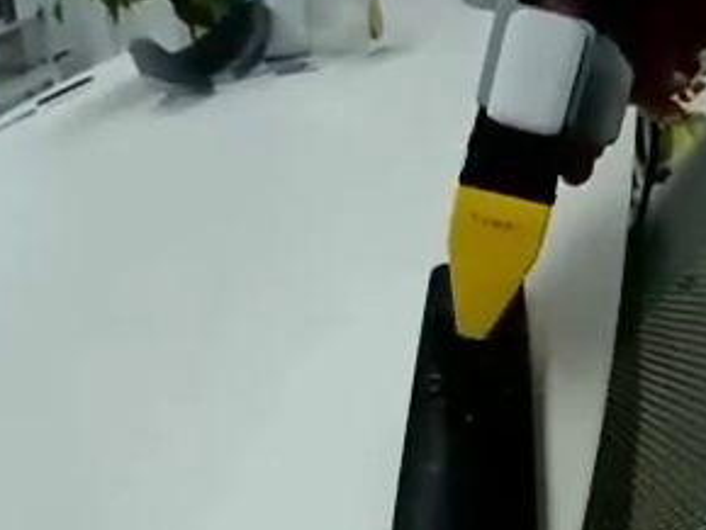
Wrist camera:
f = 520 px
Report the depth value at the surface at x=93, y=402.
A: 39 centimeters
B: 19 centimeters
B

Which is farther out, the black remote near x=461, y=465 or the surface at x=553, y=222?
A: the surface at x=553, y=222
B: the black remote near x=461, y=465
A

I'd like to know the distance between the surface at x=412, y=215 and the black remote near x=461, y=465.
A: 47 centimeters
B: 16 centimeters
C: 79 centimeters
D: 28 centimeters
B

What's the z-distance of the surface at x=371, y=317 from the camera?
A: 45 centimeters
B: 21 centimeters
B

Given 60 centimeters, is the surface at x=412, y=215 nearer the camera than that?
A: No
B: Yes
B

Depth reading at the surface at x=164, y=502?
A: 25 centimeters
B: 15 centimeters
B

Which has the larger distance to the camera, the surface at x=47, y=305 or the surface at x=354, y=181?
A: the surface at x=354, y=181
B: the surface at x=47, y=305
A

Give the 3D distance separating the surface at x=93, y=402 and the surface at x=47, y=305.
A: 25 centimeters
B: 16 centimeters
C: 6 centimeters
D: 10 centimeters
D

